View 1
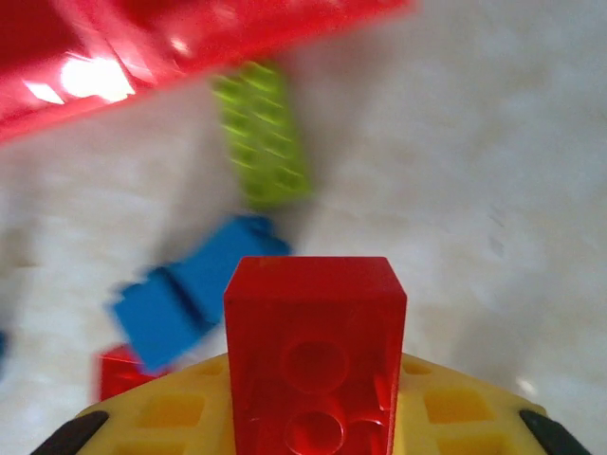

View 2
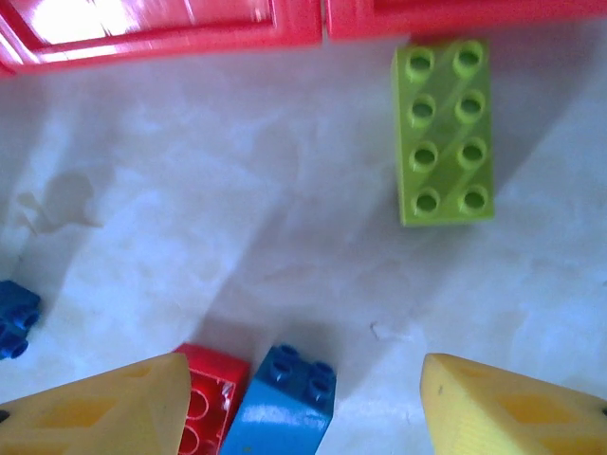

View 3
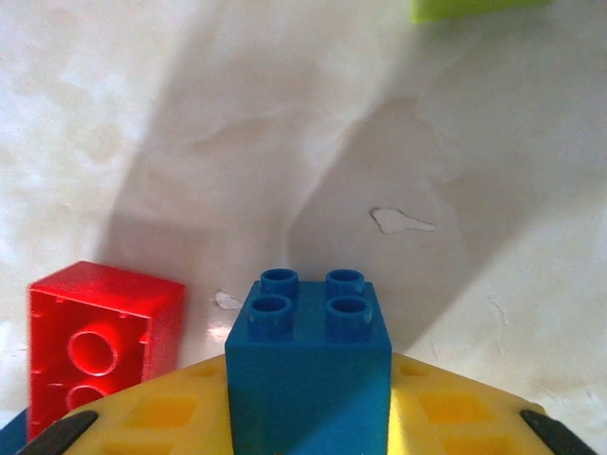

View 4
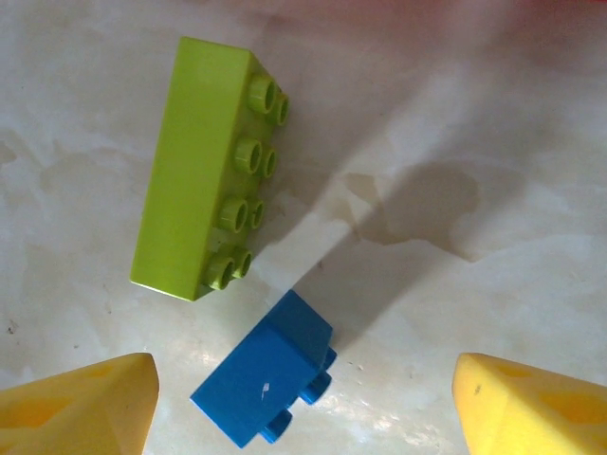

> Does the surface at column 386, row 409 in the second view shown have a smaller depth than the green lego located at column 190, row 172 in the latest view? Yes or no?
No
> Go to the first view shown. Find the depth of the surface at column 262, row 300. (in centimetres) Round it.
6
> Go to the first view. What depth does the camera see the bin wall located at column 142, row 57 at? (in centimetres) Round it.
16
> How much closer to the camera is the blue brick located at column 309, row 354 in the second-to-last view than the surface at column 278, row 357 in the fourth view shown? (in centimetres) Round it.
2
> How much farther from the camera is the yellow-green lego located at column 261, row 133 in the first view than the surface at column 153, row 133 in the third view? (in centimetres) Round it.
7
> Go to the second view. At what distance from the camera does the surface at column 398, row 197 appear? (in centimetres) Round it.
15
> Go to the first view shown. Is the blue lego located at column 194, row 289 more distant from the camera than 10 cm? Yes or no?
Yes
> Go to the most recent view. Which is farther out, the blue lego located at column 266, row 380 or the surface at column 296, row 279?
surface at column 296, row 279
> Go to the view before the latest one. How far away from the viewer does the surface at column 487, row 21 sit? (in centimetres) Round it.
8
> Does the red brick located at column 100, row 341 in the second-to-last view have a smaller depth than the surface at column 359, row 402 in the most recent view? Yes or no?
Yes
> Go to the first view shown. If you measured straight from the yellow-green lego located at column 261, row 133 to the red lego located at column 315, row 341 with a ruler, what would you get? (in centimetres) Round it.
12
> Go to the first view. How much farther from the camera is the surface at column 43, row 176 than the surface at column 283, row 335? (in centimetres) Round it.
15
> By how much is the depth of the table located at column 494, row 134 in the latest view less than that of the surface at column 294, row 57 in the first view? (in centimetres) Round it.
8
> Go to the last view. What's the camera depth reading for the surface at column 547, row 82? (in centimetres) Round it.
10
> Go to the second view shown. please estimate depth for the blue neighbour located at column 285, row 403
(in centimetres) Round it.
13
